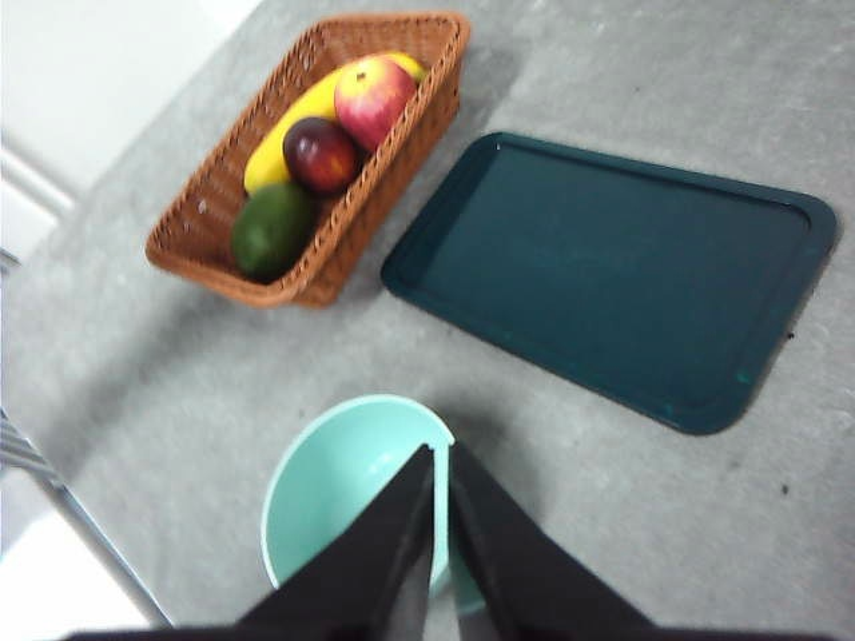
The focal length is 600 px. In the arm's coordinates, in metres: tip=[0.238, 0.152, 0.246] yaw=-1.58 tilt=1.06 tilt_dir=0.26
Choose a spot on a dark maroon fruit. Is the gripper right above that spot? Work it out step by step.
Dark maroon fruit: pixel (321, 154)
Spot straight below the gripper: (631, 632)
Gap right in the picture ≈ -0.168 m
Gap up in the picture ≈ 0.337 m
Picture right, in the arm's axes = (cos(yaw), sin(yaw)) = (cos(-1.58), sin(-1.58)) = (-0.009, -1.000)
Picture up, in the arm's axes = (-sin(yaw), cos(yaw)) = (1.000, -0.009)
Move = gap right × picture right + gap up × picture up = -0.168 × (-0.009, -1.000) + 0.337 × (1.000, -0.009) = (0.339, 0.165) m
New position = tip + move = (0.238, 0.152) + (0.339, 0.165) = (0.577, 0.317) m
Distance to move = √(0.339² + 0.165²) = 0.377 m
Lined up (within 0.02 m)? 0.377 ≥ 0.02, so no
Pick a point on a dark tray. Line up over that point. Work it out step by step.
Dark tray: pixel (615, 281)
Spot straight below the gripper: (631, 632)
Gap right in the picture ≈ 0.026 m (measured in the arm's xy plane; from this camera angle, the point appears left of the landing spot)
Gap up in the picture ≈ 0.195 m
Picture right, in the arm's axes = (cos(yaw), sin(yaw)) = (cos(-1.58), sin(-1.58)) = (-0.009, -1.000)
Picture up, in the arm's axes = (-sin(yaw), cos(yaw)) = (1.000, -0.009)
Move = gap right × picture right + gap up × picture up = 0.026 × (-0.009, -1.000) + 0.195 × (1.000, -0.009) = (0.195, -0.028) m
New position = tip + move = (0.238, 0.152) + (0.195, -0.028) = (0.433, 0.124) m
Distance to move = √(0.195² + (-0.028)²) = 0.197 m
Lined up before the move (within 0.02 m)? 0.197 ≥ 0.02, so no
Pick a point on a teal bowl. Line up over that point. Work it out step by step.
Teal bowl: pixel (339, 494)
Spot straight below the gripper: (631, 632)
Gap right in the picture ≈ -0.154 m
Gap up in the picture ≈ 0.078 m
Picture right, in the arm's axes = (cos(yaw), sin(yaw)) = (cos(-1.58), sin(-1.58)) = (-0.009, -1.000)
Picture up, in the arm's axes = (-sin(yaw), cos(yaw)) = (1.000, -0.009)
Move = gap right × picture right + gap up × picture up = -0.154 × (-0.009, -1.000) + 0.078 × (1.000, -0.009) = (0.079, 0.153) m
New position = tip + move = (0.238, 0.152) + (0.079, 0.153) = (0.317, 0.305) m
Distance to move = √(0.079² + 0.153²) = 0.172 m
Lined up before the move (within 0.02 m)? 0.172 ≥ 0.02, so no
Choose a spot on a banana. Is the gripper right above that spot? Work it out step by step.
Banana: pixel (269, 158)
Spot straight below the gripper: (631, 632)
Gap right in the picture ≈ -0.225 m
Gap up in the picture ≈ 0.362 m
Picture right, in the arm's axes = (cos(yaw), sin(yaw)) = (cos(-1.58), sin(-1.58)) = (-0.009, -1.000)
Picture up, in the arm's axes = (-sin(yaw), cos(yaw)) = (1.000, -0.009)
Move = gap right × picture right + gap up × picture up = -0.225 × (-0.009, -1.000) + 0.362 × (1.000, -0.009) = (0.364, 0.222) m
New position = tip + move = (0.238, 0.152) + (0.364, 0.222) = (0.602, 0.374) m
Distance to move = √(0.364² + 0.222²) = 0.426 m
Lined up (within 0.02 m)? 0.426 ≥ 0.02, so no
